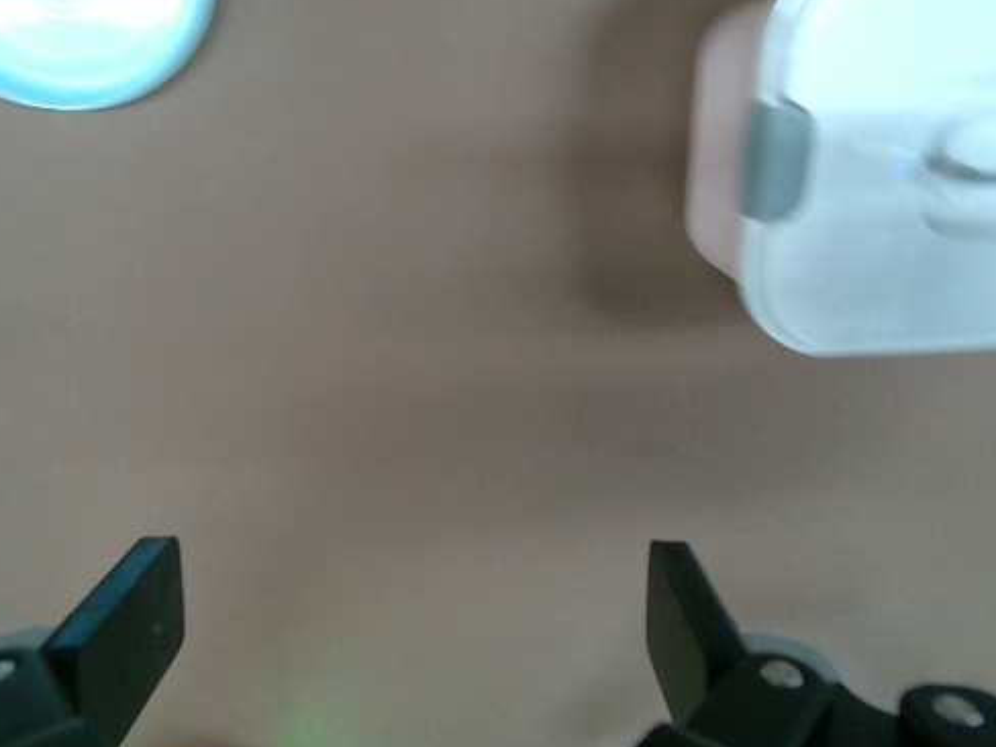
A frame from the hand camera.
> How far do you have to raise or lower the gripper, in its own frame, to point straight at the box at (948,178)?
up 0.099 metres
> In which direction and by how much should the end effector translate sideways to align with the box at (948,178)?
right 0.295 metres
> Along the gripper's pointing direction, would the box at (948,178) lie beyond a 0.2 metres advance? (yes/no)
yes
